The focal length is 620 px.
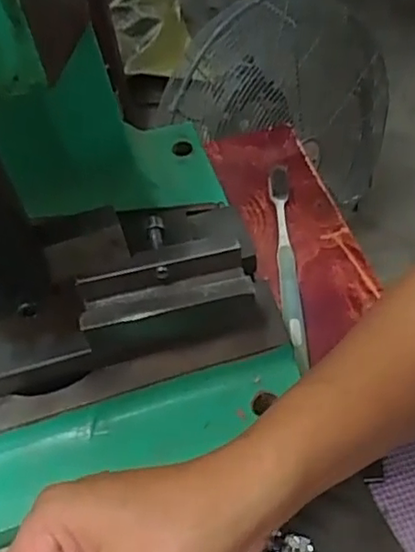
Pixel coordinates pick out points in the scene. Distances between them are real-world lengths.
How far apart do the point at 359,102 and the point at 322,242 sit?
0.88 metres

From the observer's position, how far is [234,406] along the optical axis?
0.33 m

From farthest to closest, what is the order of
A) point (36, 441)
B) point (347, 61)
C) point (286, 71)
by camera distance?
point (347, 61), point (286, 71), point (36, 441)

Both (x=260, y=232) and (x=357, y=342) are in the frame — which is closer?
(x=357, y=342)

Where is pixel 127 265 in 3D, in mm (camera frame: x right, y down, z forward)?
(-40, -5, 325)

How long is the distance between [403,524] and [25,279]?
23.7 centimetres

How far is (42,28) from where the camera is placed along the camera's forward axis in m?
0.22

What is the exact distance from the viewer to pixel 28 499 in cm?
31.2

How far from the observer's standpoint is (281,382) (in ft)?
1.11

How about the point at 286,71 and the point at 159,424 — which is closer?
the point at 159,424

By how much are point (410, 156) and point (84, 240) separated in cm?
141.2

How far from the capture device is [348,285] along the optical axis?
1.458 feet

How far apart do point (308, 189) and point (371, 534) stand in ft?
0.93

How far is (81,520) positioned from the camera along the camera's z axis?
22.8 cm

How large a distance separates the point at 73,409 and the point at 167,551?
0.415 feet

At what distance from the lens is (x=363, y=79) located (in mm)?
1216

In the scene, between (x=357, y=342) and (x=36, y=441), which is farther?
(x=36, y=441)

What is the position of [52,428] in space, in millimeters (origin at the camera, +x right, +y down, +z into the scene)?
(-80, 80, 328)

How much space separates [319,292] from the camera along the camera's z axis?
1.455 feet

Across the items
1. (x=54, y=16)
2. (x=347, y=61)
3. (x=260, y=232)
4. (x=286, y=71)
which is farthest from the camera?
(x=347, y=61)

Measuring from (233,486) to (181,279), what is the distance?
0.424 ft

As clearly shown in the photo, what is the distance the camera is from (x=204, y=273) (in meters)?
0.33

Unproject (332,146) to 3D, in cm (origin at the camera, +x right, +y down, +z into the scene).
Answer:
(26.1, -26.9, 129.7)
